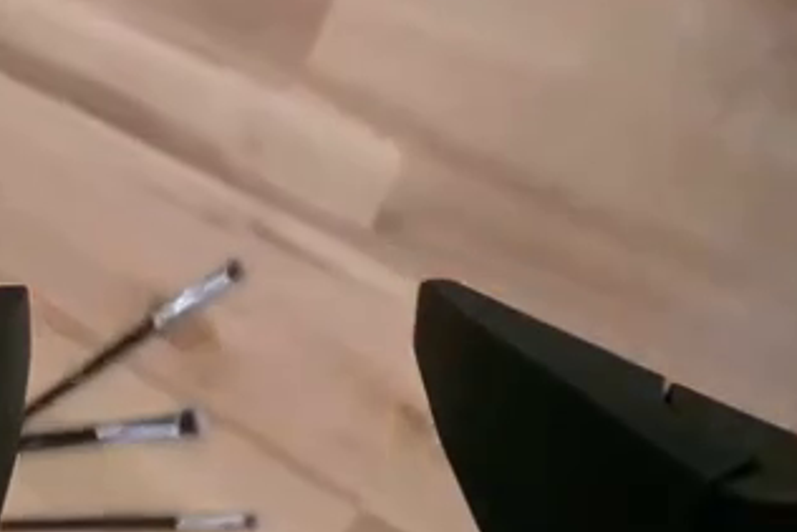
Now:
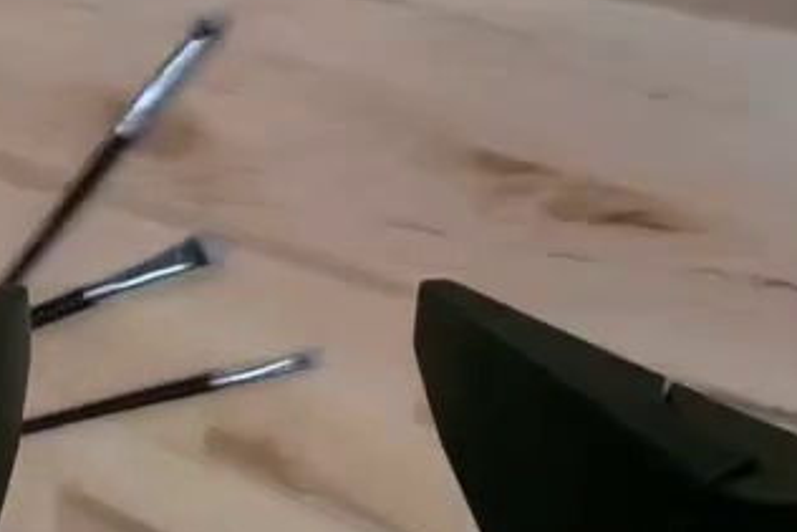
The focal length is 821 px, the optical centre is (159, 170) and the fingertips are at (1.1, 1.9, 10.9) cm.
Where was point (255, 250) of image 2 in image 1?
[235, 433]
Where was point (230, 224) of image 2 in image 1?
[220, 408]
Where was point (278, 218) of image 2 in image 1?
[256, 413]
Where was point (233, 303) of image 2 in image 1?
[208, 468]
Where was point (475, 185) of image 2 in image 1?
[396, 427]
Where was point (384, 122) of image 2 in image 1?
[345, 367]
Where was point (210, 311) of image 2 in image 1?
[189, 470]
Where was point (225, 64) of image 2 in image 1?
[242, 296]
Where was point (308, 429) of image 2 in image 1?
out of view
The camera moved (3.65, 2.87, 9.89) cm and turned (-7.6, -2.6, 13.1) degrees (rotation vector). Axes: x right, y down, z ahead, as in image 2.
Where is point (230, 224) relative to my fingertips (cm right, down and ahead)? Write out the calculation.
Same point in image 1: (220, 408)
Lens distortion: small
Corrected for the turn = (220, 408) rotated by (7.6, 2.6, -13.1) degrees = (294, 272)
Parallax in x = 294 - 230 = 64 px
Pixels from centre = 294 - 159 = 135 px
Depth = (focal length · move right - pixels from centre · move ahead) / parallax = (821 · 3.65 - 135 · 9.89) / 64 = (2996.65 - 1335.15) / 64 = 1661.5 / 64 = 26.0 cm
Right of the camera = (x - centre x) · depth / focal length = (230 - 159) · 26.0 / 821 = 2.2 cm
Down from the camera = (y - centre y) · depth / focal length = (224 - 170) · 26.0 / 821 = 1.7 cm
Offset = (right, down, depth) - fingertips = (2.2, 1.7, 26.0) - (1.1, 1.9, 10.9) = (1.1, -0.2, 15.1) cm
Between the fingers? no
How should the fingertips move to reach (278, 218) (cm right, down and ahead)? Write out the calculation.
Same point in image 1: (256, 413)
Lens distortion: small
Corrected for the turn = (256, 413) rotated by (7.6, 2.6, -13.1) degrees = (330, 269)
Parallax in x = 330 - 278 = 52 px
Pixels from centre = 330 - 159 = 171 px
Depth = (focal length · move right - pixels from centre · move ahead) / parallax = (821 · 3.65 - 171 · 9.89) / 52 = (2996.65 - 1691.19) / 52 = 1305.46 / 52 = 25.1 cm
Right of the camera = (x - centre x) · depth / focal length = (278 - 159) · 25.1 / 821 = 3.6 cm
Down from the camera = (y - centre y) · depth / focal length = (218 - 170) · 25.1 / 821 = 1.5 cm
Offset = (right, down, depth) - fingertips = (3.6, 1.5, 25.1) - (1.1, 1.9, 10.9) = (2.5, -0.4, 14.2) cm
Between the fingers? no
